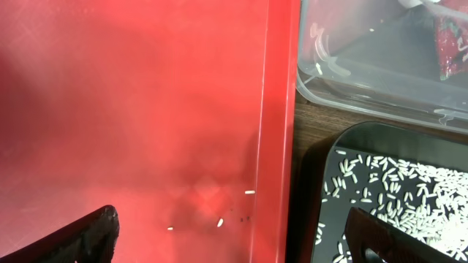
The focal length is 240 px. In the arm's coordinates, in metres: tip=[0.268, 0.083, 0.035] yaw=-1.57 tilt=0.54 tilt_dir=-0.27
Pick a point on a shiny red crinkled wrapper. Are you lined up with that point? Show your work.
Shiny red crinkled wrapper: at (450, 25)
Spot straight below the gripper: (219, 196)
Error right in the image ~ 0.165 m
Error up in the image ~ 0.118 m
Image right, in the arm's axes = (cos(yaw), sin(yaw)) = (cos(-1.57), sin(-1.57)) = (0.001, -1.000)
Image up, in the arm's axes = (-sin(yaw), cos(yaw)) = (1.000, 0.001)
Move = error right * image right + error up * image up = 0.165 * (0.001, -1.000) + 0.118 * (1.000, 0.001) = (0.118, -0.165) m
New position = tip + move = (0.268, 0.083) + (0.118, -0.165) = (0.386, -0.082) m
Length of the move = sqrt(0.118**2 + (-0.165)**2) = 0.203 m
Lined up (within 0.02 m)? 0.203 >= 0.02, so no
